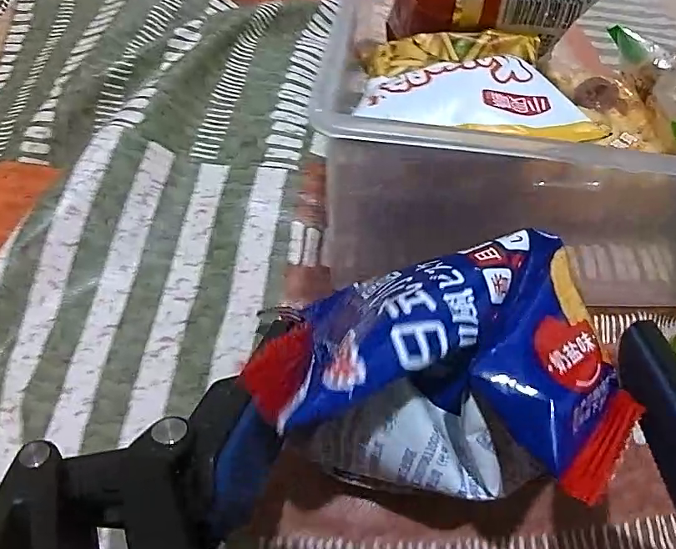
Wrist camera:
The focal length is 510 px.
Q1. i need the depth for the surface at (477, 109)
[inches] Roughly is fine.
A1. Approximately 5 inches.

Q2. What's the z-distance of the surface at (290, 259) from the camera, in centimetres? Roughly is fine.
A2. Approximately 18 centimetres.

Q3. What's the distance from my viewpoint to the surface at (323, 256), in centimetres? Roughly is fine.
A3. Approximately 18 centimetres.

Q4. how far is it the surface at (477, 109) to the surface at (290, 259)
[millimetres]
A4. Approximately 85 millimetres.

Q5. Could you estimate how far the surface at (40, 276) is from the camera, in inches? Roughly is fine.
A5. Approximately 6 inches.

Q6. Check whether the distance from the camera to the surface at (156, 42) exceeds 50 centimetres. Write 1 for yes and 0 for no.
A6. 0

